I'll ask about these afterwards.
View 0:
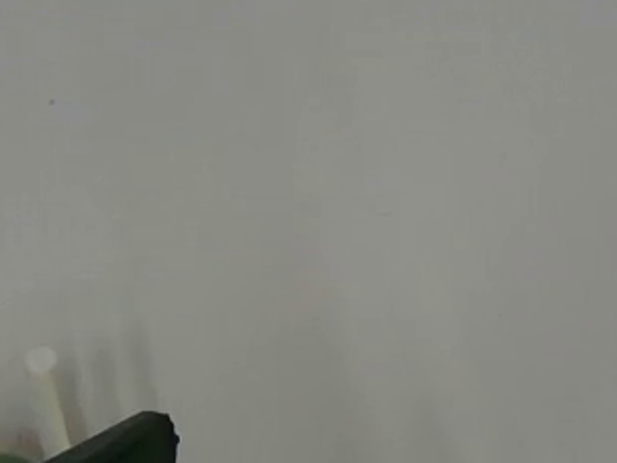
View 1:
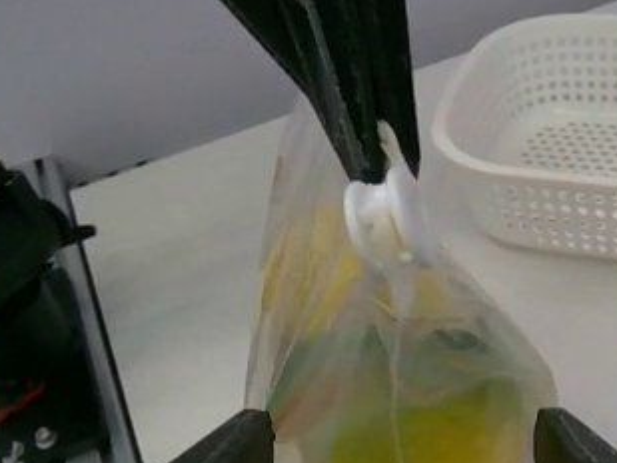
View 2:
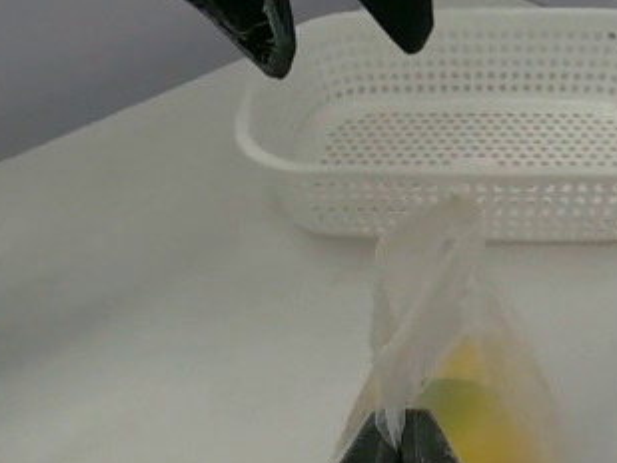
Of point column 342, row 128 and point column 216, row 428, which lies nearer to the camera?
Looks like point column 216, row 428.
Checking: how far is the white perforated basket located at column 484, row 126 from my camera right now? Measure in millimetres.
Roughly 707 mm.
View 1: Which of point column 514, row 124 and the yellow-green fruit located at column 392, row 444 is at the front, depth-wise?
That's the yellow-green fruit located at column 392, row 444.
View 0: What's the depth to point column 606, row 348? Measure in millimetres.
Its depth is about 401 mm.
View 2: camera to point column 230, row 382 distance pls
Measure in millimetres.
Point column 230, row 382 sits about 530 mm away.
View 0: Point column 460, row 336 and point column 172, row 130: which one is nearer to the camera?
Point column 460, row 336 is in front.
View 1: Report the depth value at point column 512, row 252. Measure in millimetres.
Roughly 568 mm.
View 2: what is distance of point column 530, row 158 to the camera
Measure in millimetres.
The camera is 661 mm from point column 530, row 158.
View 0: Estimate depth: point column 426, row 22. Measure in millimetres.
The camera is 529 mm from point column 426, row 22.
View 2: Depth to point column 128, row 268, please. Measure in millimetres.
637 mm or so.
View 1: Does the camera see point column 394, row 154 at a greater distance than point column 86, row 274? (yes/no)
no
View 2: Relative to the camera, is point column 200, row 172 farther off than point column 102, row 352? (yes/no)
yes
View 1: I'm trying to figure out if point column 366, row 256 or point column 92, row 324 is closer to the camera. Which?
Pretty sure it's point column 366, row 256.
